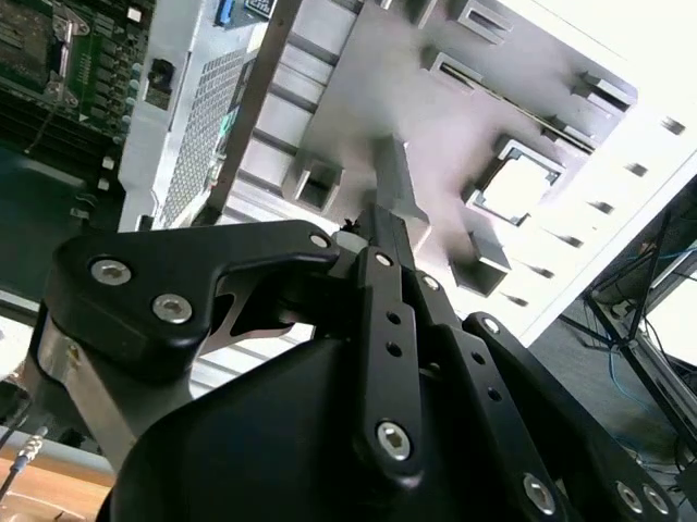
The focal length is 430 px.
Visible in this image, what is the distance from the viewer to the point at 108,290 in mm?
70

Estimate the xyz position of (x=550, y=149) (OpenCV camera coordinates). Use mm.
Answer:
(165, -89, 349)

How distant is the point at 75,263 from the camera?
7.2cm

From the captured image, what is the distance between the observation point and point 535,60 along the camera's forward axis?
315 mm

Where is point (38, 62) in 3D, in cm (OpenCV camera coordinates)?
(-22.7, -14.5, 31.4)

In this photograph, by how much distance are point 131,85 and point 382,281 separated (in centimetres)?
29.8

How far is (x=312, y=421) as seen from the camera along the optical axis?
0.068 metres

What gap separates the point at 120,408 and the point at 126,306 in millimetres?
16

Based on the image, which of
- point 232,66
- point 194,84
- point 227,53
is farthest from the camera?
point 232,66

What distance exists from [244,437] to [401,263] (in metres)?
0.078

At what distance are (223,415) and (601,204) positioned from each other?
41.0 centimetres

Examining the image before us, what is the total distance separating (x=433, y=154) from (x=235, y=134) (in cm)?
16.1

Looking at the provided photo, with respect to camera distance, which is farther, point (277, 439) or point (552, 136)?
point (552, 136)

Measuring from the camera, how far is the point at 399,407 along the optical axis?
70mm

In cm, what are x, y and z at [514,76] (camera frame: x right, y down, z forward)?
(12.6, -13.7, 32.2)

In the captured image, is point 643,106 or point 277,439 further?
point 643,106

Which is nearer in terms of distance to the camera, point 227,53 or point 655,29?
point 227,53

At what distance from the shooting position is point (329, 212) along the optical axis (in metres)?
0.390

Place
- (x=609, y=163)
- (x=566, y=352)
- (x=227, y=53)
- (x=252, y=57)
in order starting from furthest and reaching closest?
(x=566, y=352), (x=609, y=163), (x=252, y=57), (x=227, y=53)

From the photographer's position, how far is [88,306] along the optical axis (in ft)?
0.221

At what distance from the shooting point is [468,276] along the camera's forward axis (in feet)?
1.311

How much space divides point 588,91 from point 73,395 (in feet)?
1.153

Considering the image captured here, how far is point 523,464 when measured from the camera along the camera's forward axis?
69 mm
